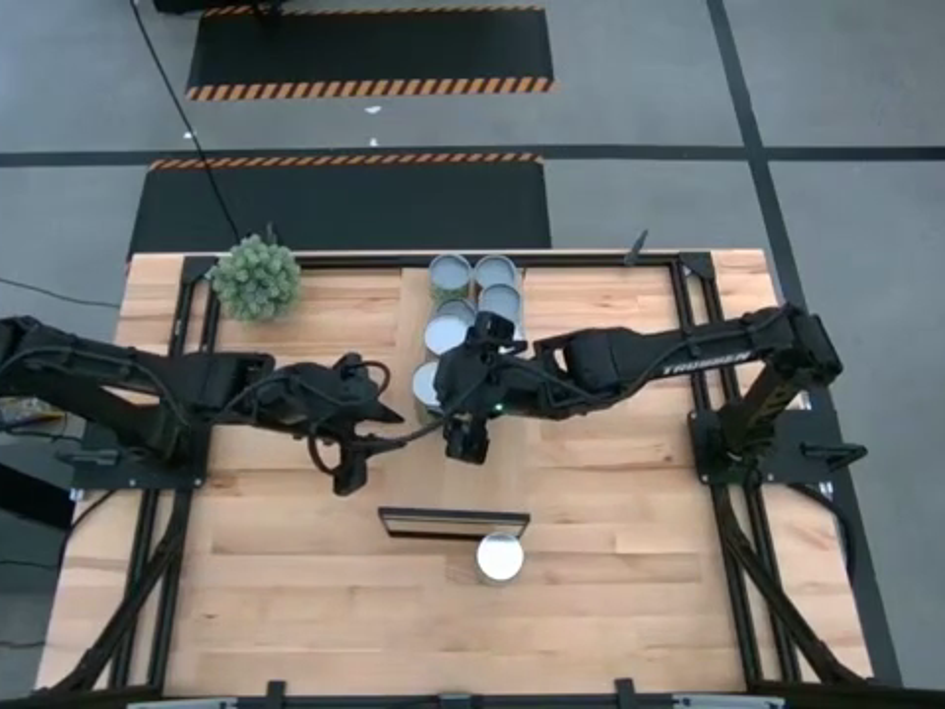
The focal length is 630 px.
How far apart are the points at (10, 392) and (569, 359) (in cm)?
60.7
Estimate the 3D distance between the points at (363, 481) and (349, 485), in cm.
1.7
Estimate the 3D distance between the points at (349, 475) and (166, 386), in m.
0.226
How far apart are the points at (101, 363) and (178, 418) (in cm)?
27.5
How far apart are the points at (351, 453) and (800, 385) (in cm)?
50.6
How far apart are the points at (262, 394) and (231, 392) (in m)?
0.036
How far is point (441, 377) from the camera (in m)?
0.695
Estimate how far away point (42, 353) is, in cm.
65.5
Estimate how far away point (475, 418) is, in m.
0.748
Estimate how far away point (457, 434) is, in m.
0.728
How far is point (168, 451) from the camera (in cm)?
91.0
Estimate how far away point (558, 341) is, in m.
0.652
